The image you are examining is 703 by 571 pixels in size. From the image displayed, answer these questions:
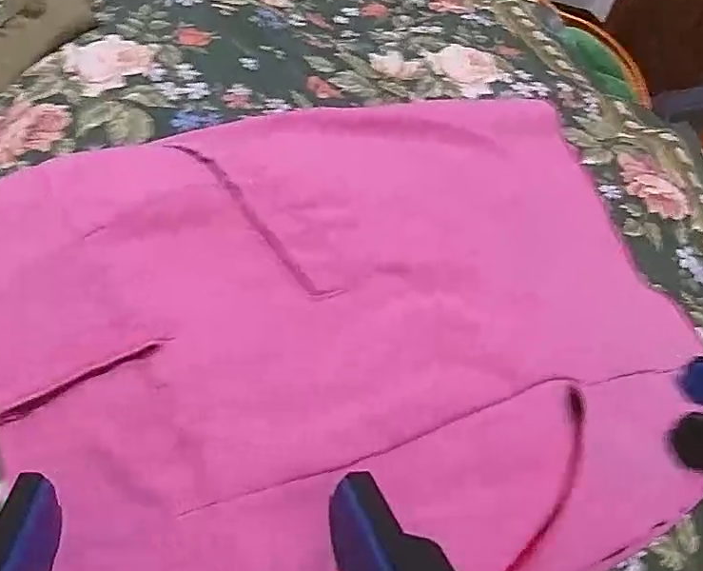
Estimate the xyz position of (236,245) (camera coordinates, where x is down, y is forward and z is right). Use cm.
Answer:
(-1.3, 18.0, -3.6)

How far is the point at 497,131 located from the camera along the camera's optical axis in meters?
0.315

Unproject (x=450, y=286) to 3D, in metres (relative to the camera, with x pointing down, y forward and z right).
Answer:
(0.000, 0.190, 0.033)

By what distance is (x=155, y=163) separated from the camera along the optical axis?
19.9 cm

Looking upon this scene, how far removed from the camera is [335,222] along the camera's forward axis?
201mm

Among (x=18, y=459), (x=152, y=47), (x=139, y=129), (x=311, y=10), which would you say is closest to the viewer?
(x=18, y=459)

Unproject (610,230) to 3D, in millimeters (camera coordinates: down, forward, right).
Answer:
(-33, 309, 149)

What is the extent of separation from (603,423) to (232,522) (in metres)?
0.111

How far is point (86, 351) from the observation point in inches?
5.44

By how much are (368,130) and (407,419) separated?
164 millimetres

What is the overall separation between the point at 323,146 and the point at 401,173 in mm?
35

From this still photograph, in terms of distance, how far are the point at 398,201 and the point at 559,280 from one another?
2.92 inches

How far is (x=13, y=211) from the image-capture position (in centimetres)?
17.1

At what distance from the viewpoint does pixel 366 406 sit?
142 mm

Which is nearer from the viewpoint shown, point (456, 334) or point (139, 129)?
point (456, 334)

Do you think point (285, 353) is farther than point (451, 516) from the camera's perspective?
Yes

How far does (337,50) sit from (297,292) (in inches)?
10.99

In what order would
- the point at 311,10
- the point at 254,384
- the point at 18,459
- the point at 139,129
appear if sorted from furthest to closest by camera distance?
the point at 311,10 > the point at 139,129 > the point at 254,384 > the point at 18,459

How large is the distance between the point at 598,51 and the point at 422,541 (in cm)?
55.2

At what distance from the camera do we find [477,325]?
0.582ft

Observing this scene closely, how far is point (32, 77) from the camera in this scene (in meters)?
0.284

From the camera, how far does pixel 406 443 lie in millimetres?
137

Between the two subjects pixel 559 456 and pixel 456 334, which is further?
pixel 456 334
